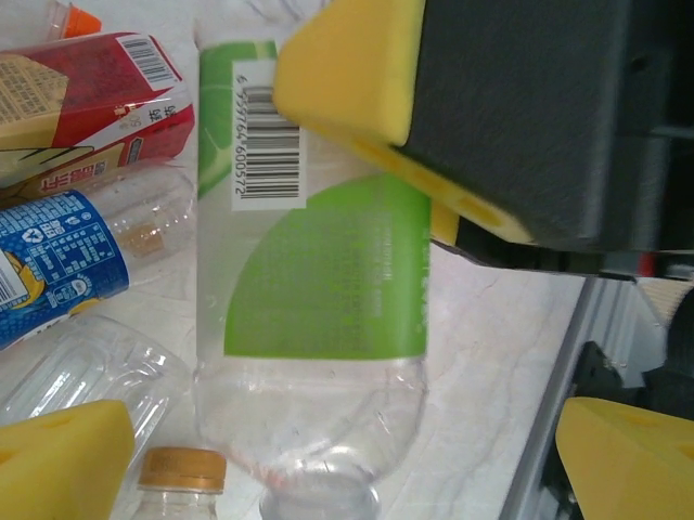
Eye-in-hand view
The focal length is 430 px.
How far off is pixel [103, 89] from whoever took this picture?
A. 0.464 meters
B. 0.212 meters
B

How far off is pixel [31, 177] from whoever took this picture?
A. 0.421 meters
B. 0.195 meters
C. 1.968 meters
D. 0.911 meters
B

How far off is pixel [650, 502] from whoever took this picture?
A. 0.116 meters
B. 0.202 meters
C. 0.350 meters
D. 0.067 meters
D

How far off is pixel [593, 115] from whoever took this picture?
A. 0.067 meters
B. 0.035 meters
A

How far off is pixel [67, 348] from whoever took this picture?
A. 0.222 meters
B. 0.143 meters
A

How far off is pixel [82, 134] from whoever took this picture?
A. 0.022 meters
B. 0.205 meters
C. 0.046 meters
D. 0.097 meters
B

